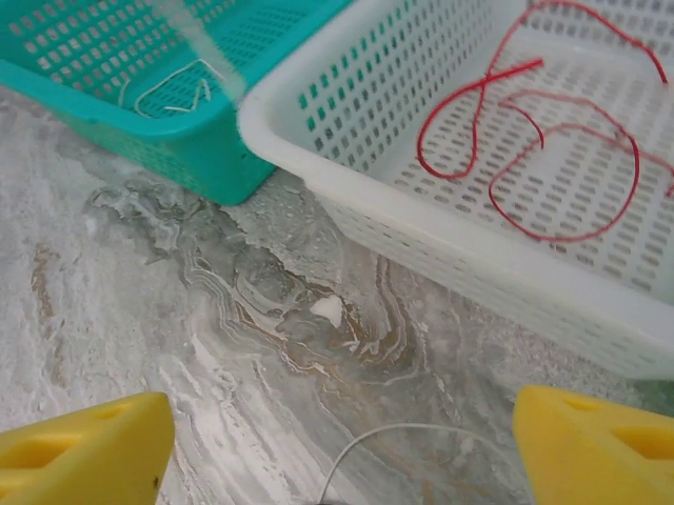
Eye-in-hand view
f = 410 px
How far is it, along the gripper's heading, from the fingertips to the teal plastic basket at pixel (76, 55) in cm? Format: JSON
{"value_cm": 32.6}

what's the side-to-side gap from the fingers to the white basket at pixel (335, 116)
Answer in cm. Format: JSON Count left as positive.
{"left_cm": 0.2}

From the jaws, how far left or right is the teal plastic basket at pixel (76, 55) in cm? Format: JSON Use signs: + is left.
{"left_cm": 22.8}

